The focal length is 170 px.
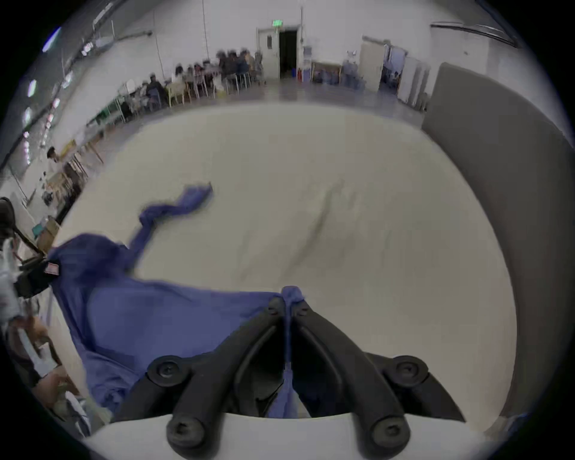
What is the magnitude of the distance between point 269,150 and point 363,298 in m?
0.44

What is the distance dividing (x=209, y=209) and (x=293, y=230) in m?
0.19

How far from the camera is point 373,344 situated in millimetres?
196

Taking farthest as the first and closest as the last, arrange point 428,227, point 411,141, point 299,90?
point 299,90
point 411,141
point 428,227

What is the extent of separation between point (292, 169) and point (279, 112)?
49.2 cm

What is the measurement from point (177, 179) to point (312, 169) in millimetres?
376

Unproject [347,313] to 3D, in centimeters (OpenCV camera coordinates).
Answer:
(9.1, 12.5, 22.7)

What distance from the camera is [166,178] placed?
421 millimetres

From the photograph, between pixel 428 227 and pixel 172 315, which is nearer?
pixel 172 315

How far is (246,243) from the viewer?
0.30m

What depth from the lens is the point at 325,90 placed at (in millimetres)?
3546

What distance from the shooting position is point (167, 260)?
276 mm

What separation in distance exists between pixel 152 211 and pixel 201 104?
167.59 inches

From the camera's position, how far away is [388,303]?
0.755ft

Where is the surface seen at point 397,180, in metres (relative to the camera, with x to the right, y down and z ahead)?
(0.308, -0.140, 0.399)

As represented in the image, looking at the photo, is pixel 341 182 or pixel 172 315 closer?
pixel 172 315

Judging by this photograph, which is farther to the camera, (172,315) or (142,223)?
(142,223)

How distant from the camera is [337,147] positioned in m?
0.48

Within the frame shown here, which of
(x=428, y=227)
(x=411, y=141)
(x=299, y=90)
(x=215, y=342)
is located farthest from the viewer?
(x=299, y=90)

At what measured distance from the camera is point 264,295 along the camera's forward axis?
0.25 meters

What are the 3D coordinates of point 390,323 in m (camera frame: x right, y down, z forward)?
(0.163, 0.148, 0.211)

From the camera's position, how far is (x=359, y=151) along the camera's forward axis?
47.4 centimetres

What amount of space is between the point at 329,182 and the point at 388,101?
5.82 metres
